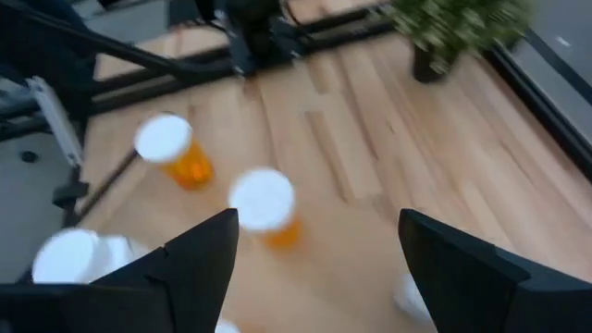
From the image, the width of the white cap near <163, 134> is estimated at 44 mm.
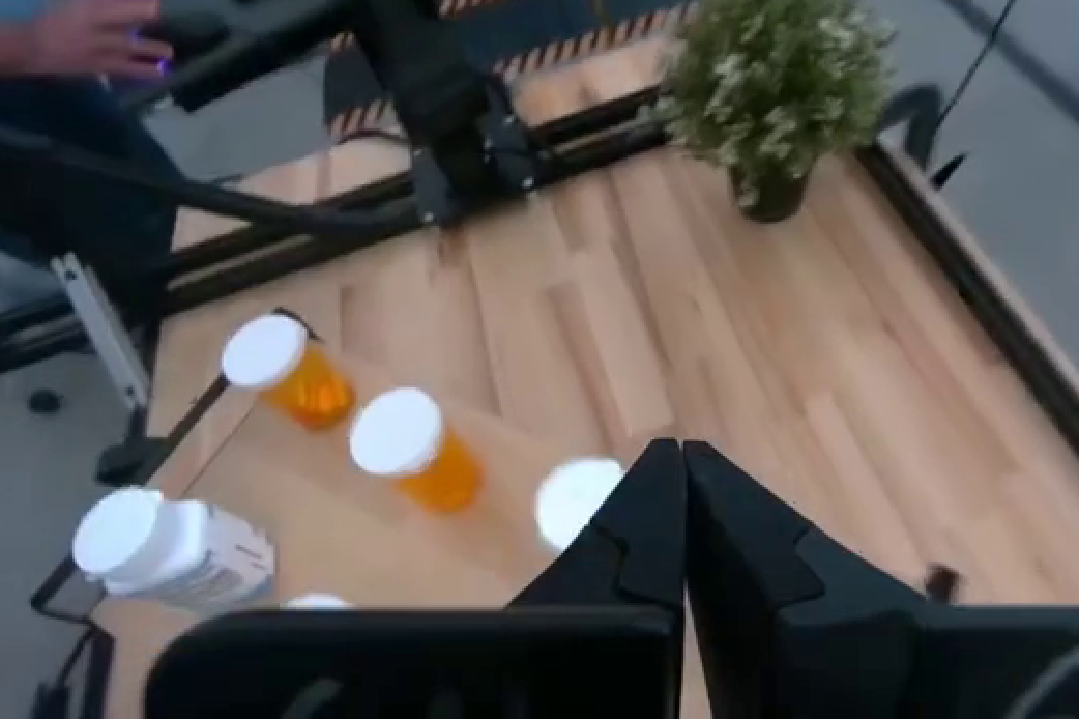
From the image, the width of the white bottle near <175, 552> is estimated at 48 mm.
